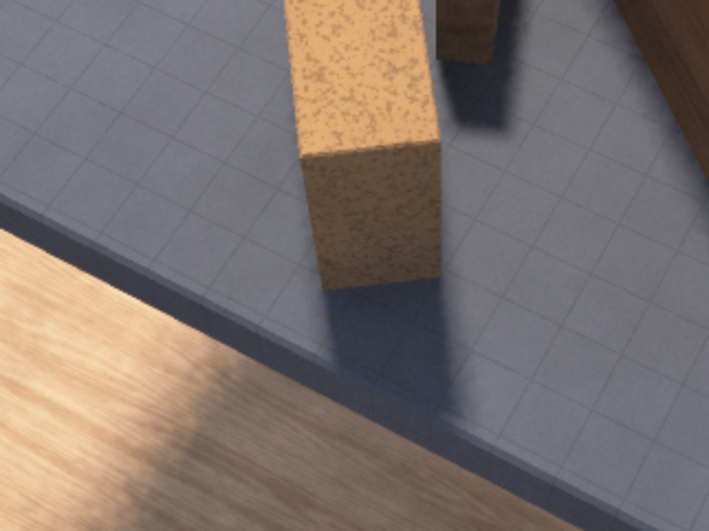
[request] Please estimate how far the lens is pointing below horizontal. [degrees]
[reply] approximately 62 deg
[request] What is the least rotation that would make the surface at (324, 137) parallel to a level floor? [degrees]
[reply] approximately 0 deg
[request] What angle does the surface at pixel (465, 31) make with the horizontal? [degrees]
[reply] approximately 90 deg
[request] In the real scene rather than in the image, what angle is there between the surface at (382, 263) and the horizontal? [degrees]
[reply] approximately 90 deg
